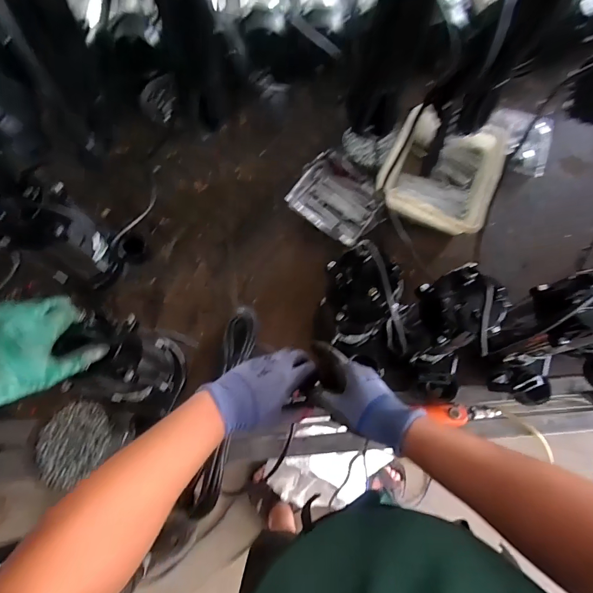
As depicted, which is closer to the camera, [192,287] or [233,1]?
[192,287]

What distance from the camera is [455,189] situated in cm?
83.0

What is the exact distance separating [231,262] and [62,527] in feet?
1.79

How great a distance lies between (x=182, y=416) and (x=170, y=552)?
1091 millimetres

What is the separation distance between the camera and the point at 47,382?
397 millimetres

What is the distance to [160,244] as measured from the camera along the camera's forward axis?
2.555ft

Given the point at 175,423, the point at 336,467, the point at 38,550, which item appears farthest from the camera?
the point at 336,467

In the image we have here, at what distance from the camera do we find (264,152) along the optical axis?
85.4 cm

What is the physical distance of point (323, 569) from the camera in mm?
319

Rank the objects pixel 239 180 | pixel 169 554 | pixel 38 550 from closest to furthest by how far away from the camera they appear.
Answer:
pixel 38 550 → pixel 239 180 → pixel 169 554

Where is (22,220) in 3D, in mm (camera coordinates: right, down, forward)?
(-368, -102, 507)

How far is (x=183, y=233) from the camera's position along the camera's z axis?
0.79 m

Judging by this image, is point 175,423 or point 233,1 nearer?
point 175,423

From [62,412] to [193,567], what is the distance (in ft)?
2.83

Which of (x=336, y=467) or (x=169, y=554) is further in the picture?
(x=169, y=554)

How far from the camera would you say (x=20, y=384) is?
375 millimetres

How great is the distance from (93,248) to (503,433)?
0.79 m

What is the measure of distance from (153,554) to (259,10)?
1.54m

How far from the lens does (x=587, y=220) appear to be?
807mm

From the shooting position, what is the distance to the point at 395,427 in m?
0.44

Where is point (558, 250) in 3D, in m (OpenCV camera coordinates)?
(0.553, -0.098, 0.797)

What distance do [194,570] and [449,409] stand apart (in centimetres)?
104.0

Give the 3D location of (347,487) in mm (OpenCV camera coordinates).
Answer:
(157, 585, 1156)
